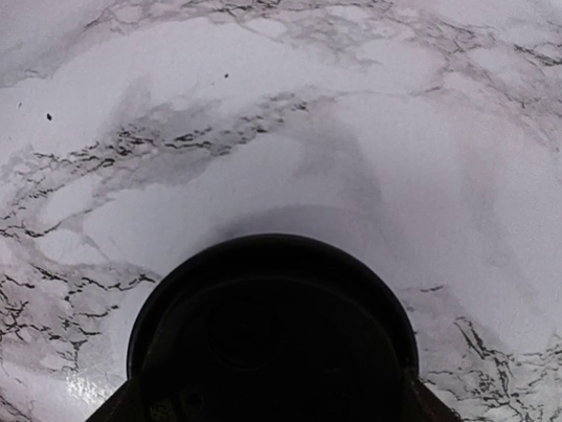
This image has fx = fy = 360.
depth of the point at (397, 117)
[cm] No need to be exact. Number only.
11

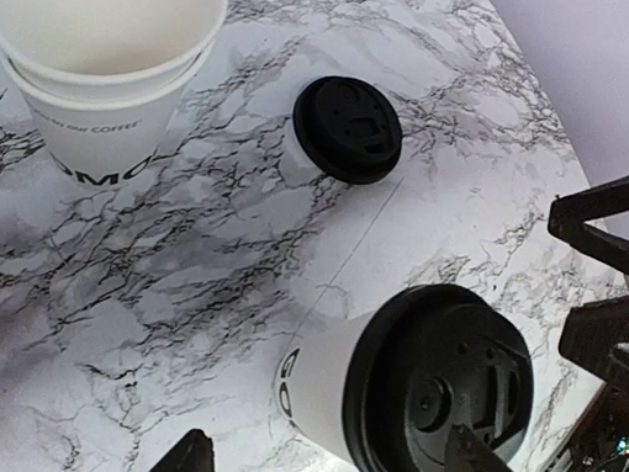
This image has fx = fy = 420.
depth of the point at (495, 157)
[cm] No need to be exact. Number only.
38

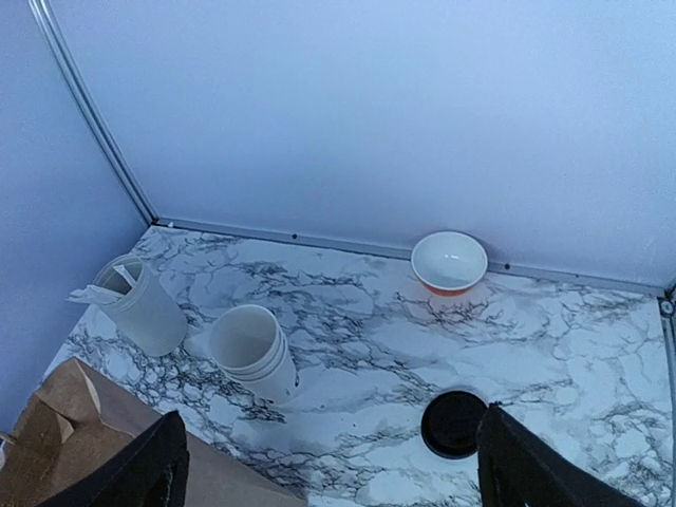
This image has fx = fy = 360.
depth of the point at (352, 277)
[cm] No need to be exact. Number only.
62

